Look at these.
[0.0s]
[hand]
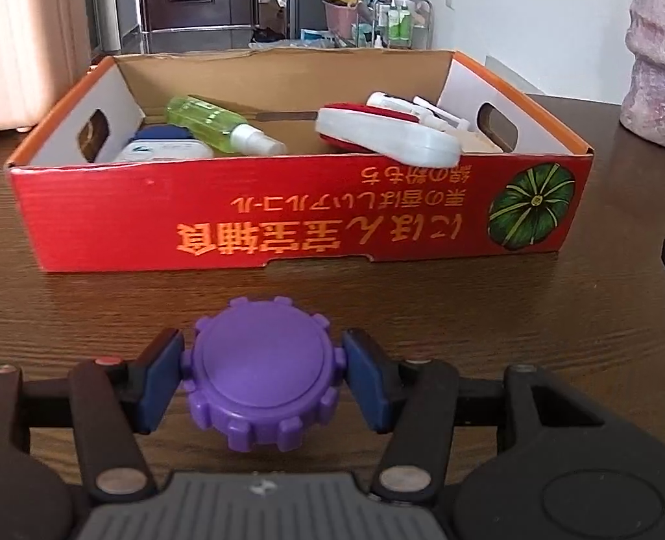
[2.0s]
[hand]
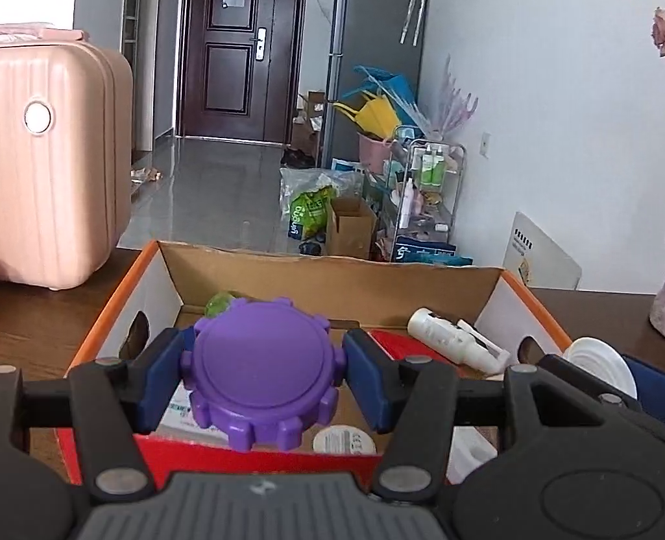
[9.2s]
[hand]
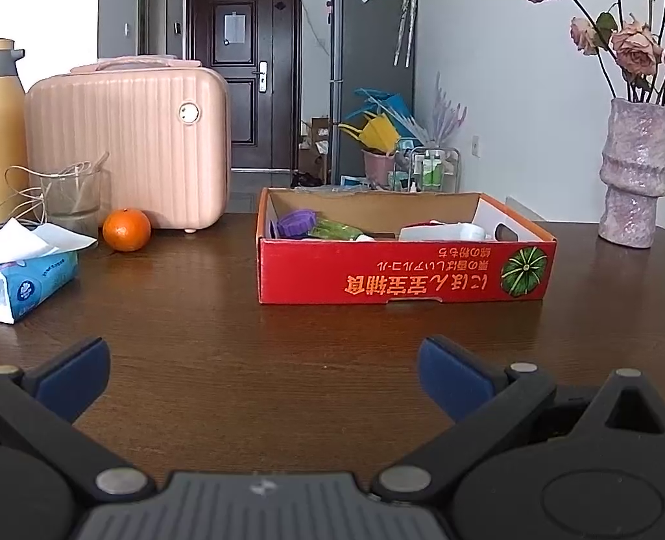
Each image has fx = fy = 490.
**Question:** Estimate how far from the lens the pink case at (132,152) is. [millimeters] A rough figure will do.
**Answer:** Around 609 mm

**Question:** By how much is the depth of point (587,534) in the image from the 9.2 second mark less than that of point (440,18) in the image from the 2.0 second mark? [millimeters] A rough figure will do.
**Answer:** 2272 mm

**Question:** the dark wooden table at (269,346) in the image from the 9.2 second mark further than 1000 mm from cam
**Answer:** No

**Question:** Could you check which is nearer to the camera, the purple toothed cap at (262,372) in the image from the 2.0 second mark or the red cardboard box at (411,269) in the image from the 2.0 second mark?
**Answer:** The purple toothed cap

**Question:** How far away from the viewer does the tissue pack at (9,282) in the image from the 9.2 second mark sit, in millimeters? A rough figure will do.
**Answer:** Around 379 mm

